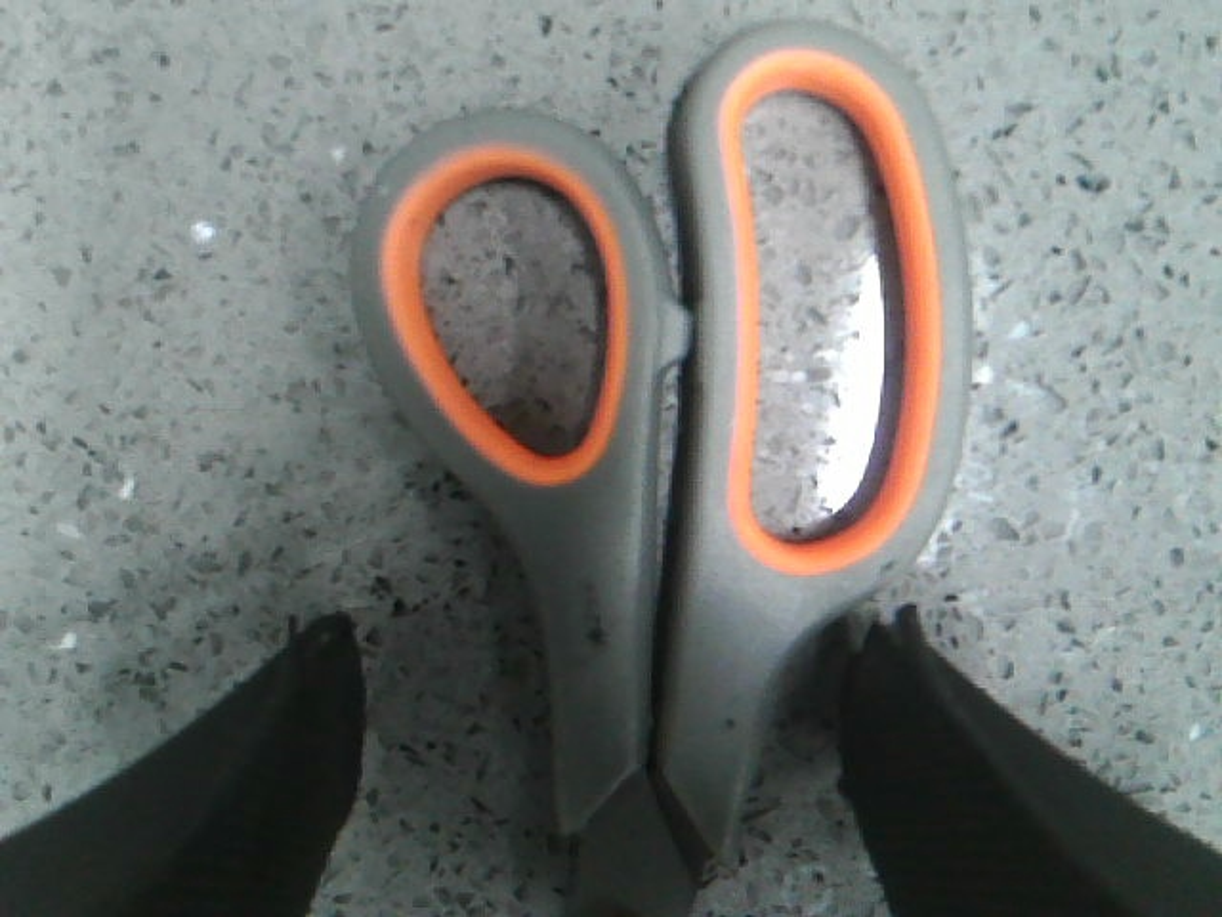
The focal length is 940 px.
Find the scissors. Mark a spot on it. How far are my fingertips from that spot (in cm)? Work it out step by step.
Where the fingertips would meet: at (609, 688), depth ≈ 11.6 cm
Scissors: at (669, 650), depth ≈ 12.0 cm
Forward = object depth − fingertip depth = 12.0 − 11.6 = 0.4 cm
Right of the fingertips ≈ 0.8 cm
Down from the fingertips ≈ -0.4 cm
Straight-line distance = √(forward² + right² + down²) = √(0.4² + 0.8² + (-0.4)²) = 1.0 cm
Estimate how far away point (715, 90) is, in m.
0.12
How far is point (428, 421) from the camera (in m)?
0.12
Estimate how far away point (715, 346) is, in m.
0.12
